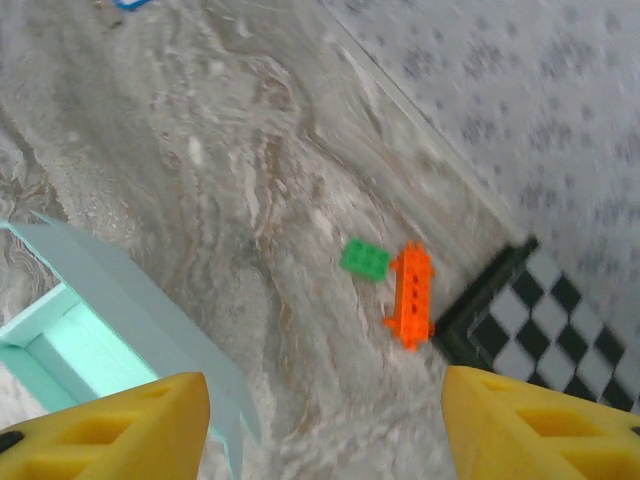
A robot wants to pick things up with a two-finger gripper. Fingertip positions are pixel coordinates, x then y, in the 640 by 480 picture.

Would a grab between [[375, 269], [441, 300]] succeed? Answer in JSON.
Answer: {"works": false, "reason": "blocked"}

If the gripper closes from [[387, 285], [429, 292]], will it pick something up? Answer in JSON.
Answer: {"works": true}

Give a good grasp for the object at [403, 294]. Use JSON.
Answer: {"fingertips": [[379, 310], [435, 281]]}

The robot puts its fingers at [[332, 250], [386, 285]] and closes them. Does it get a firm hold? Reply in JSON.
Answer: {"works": true}

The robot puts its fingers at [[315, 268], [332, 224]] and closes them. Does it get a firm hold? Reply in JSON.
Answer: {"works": false, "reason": "misses"}

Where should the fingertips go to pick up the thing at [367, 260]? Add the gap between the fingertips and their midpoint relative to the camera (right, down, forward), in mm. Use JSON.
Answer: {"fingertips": [[355, 284], [368, 241]], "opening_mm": 54, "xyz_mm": [44, 24, 427]}

